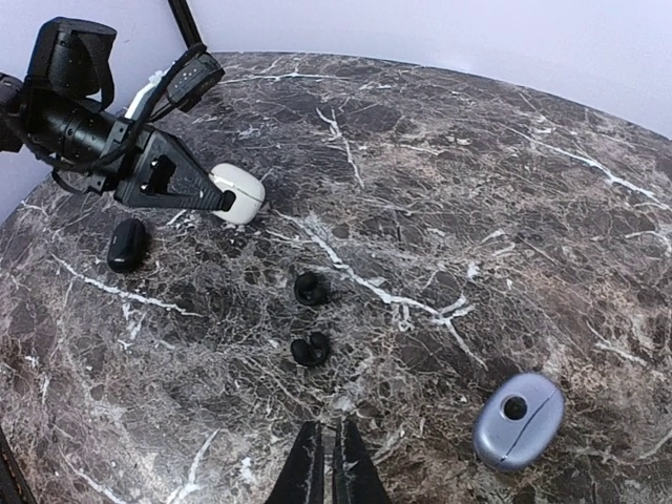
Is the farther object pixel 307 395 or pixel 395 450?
pixel 307 395

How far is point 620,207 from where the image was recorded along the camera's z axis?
0.869ft

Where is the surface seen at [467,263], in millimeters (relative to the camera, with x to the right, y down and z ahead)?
(111, 8, 266)

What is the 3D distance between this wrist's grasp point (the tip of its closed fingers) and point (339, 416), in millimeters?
134

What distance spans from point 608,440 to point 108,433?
366 mm

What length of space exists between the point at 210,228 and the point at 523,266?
0.285m

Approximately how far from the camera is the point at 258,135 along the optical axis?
1.405 feet

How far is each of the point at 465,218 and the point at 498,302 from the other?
0.083m

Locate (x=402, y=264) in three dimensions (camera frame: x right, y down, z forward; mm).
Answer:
(60, 9, 277)

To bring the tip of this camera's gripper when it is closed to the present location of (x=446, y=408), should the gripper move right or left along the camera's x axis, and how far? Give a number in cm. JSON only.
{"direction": "right", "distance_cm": 7.6}

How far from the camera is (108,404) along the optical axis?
0.244 meters

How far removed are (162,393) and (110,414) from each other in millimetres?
55

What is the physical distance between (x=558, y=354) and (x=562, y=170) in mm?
199

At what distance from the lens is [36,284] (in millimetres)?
352

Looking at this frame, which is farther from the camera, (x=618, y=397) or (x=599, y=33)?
(x=599, y=33)

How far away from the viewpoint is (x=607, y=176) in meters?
0.290

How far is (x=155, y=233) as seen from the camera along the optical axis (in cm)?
35.5

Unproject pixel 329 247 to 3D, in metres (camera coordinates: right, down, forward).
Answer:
(0.003, -0.005, 0.300)

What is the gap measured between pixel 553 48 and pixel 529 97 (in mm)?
85

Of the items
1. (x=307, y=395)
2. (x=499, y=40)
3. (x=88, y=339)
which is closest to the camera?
(x=307, y=395)

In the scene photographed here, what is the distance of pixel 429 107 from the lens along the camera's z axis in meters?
0.402

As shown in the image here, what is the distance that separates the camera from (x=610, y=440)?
0.162 m

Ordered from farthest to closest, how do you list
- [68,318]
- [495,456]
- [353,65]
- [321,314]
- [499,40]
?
[353,65] > [499,40] > [68,318] > [321,314] > [495,456]

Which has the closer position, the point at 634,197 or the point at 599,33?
the point at 634,197

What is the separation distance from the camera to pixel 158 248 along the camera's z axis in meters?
0.341

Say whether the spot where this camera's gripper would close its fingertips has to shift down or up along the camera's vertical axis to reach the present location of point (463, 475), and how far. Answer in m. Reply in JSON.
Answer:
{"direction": "down", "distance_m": 0.082}

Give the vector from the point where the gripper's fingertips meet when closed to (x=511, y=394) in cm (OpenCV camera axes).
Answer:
(10.7, 3.0, 8.5)
